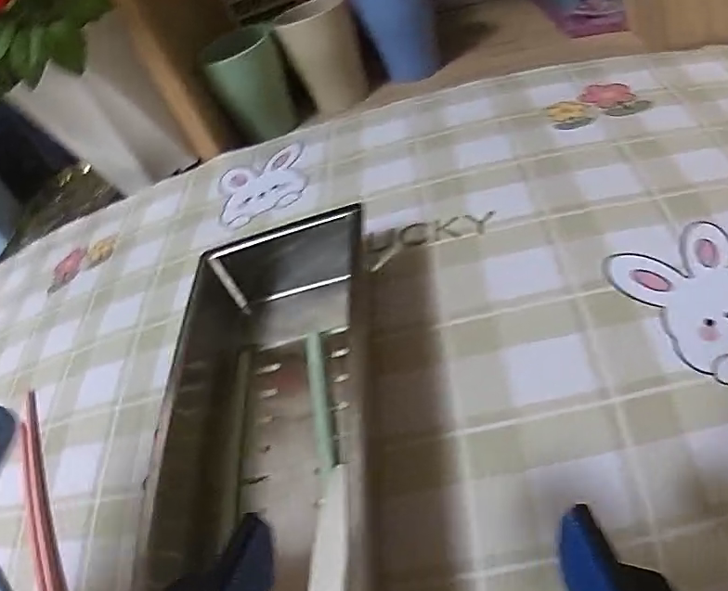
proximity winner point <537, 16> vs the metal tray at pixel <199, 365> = The metal tray at pixel <199, 365>.
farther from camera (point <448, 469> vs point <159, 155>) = Point <159, 155>.
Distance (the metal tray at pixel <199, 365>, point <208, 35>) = 16 inches.
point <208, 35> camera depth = 21 inches.
